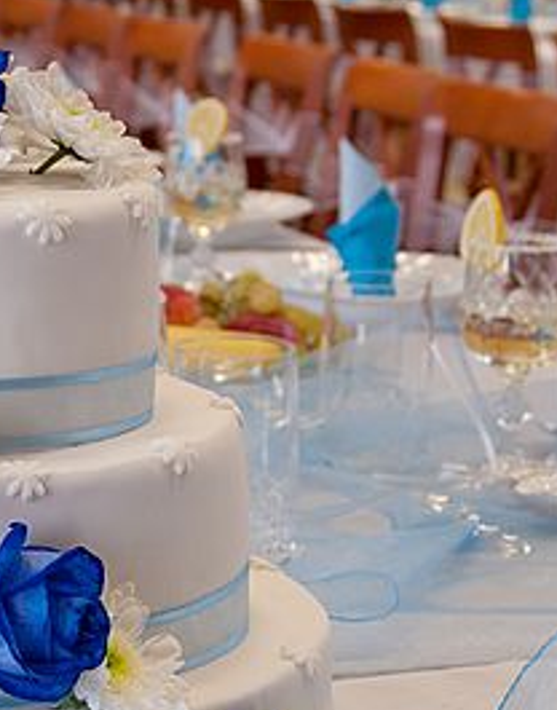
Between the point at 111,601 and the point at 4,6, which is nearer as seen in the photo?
the point at 111,601

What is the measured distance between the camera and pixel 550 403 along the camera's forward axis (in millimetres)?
2015

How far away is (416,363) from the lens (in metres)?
1.98

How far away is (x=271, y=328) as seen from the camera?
2.17 metres

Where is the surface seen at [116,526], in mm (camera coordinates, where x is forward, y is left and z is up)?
(1073, 75, -79)

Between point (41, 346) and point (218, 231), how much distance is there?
71.1 inches

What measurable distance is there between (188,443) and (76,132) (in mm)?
166

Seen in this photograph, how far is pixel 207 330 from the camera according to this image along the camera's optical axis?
2.06 metres

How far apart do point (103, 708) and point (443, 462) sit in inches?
36.6

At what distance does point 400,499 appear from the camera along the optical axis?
1818 millimetres

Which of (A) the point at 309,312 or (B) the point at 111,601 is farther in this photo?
(A) the point at 309,312

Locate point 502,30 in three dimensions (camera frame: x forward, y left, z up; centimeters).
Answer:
(621, -58, 85)

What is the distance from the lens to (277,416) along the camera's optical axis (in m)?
1.71

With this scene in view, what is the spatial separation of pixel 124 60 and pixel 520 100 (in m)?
2.33

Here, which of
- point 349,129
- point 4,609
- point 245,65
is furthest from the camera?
point 245,65

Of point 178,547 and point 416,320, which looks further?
point 416,320

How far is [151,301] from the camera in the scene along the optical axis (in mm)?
1160

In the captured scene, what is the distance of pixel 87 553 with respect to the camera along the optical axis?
101 centimetres

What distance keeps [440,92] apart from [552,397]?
2.07 metres

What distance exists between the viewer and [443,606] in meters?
1.60

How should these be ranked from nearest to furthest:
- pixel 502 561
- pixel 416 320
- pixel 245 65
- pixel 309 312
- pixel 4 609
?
pixel 4 609, pixel 502 561, pixel 416 320, pixel 309 312, pixel 245 65

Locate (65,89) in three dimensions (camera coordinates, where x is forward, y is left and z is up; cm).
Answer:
(120, 11, 13)

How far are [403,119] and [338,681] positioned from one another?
9.36ft
